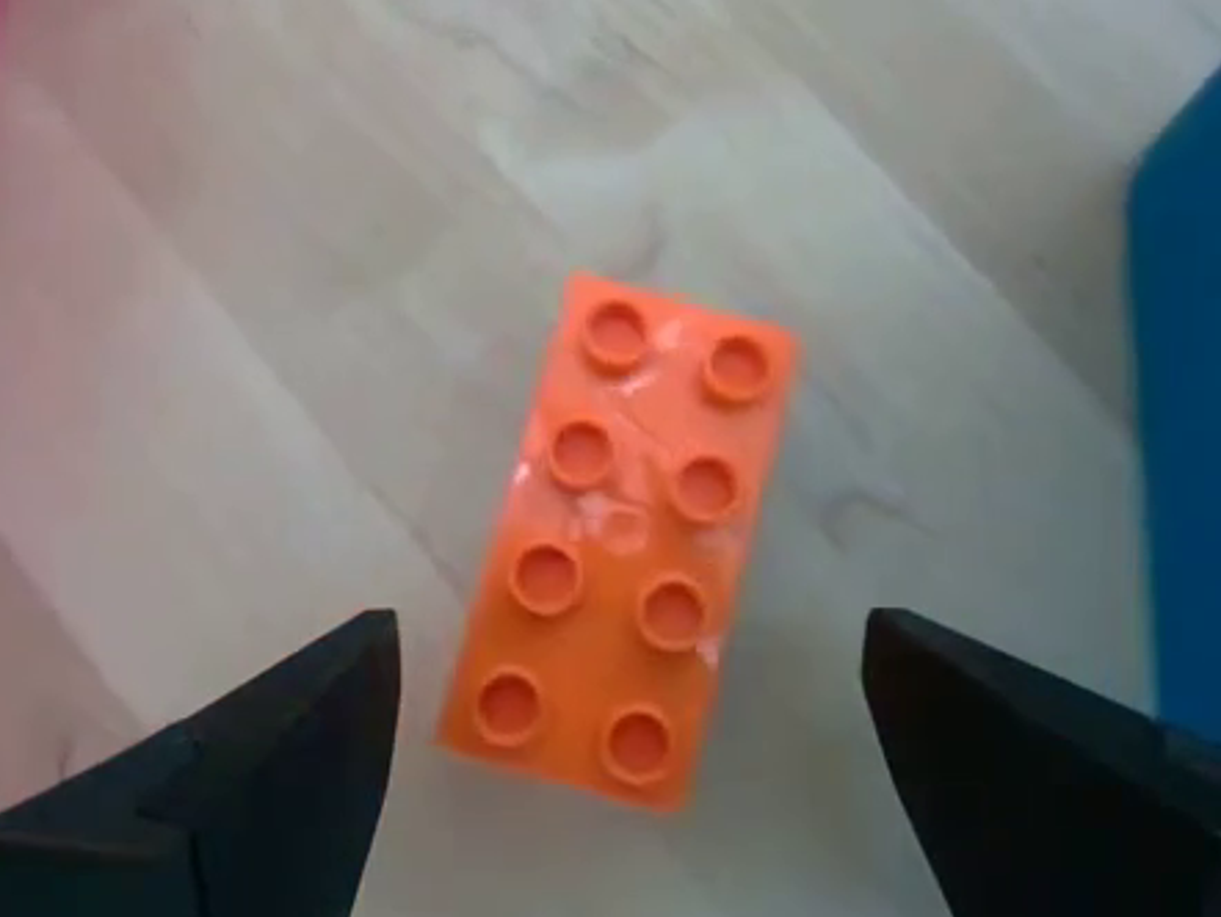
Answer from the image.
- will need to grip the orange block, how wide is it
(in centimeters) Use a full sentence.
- The span of the orange block from edge to edge is 3.0 cm.
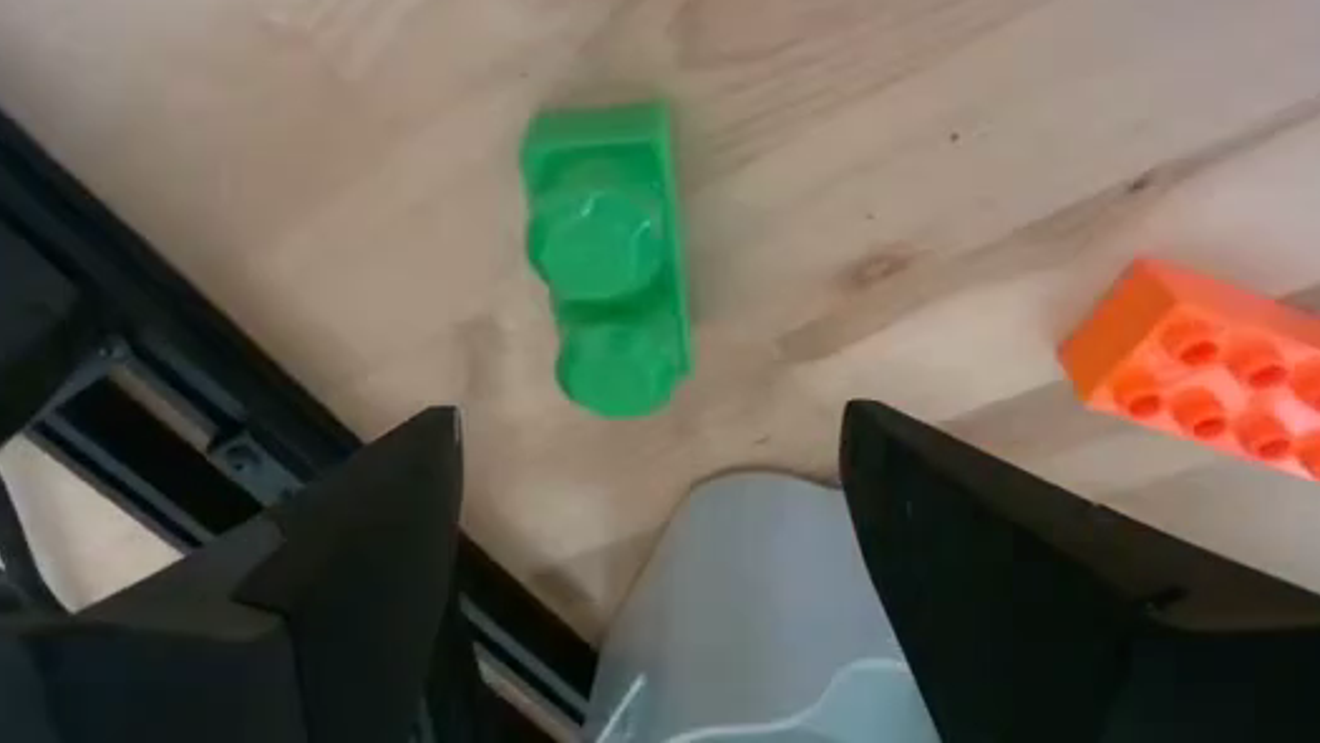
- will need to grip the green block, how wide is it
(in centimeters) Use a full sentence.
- The span of the green block from edge to edge is 3.2 cm.
